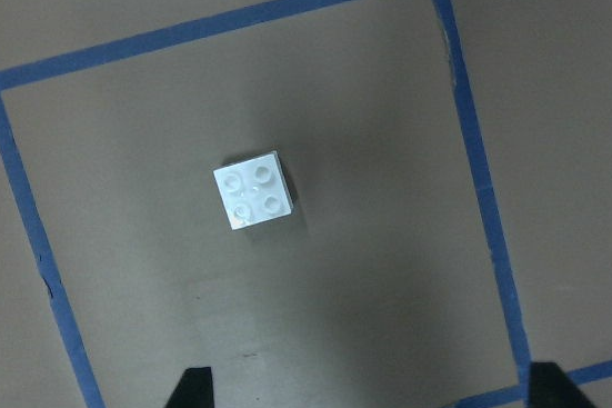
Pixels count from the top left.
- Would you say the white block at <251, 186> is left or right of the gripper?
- The answer is left.
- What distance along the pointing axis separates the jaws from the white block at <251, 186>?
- That'd be 106 millimeters.
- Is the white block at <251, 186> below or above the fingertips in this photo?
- In the photo, the white block at <251, 186> is above the fingertips.
